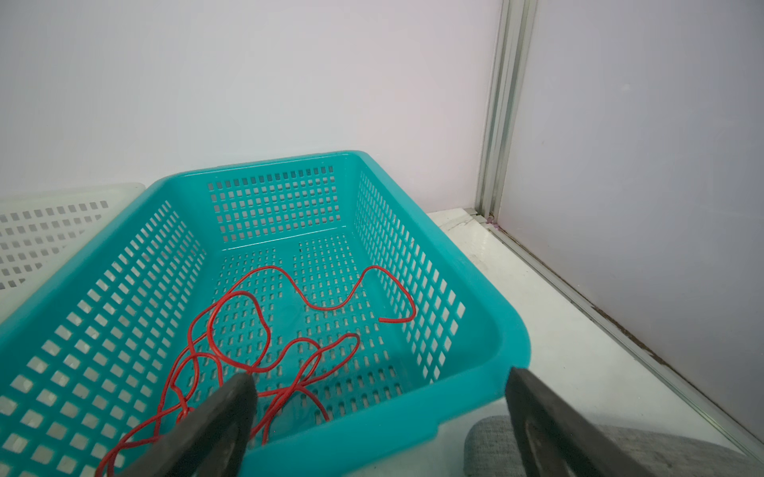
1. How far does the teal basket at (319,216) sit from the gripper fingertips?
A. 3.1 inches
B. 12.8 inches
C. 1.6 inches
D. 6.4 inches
B. 12.8 inches
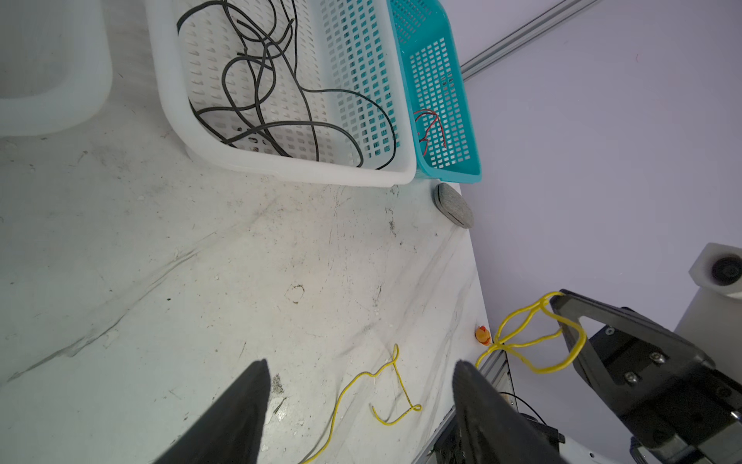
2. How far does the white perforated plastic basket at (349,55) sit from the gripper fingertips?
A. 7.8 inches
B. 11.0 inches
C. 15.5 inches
C. 15.5 inches
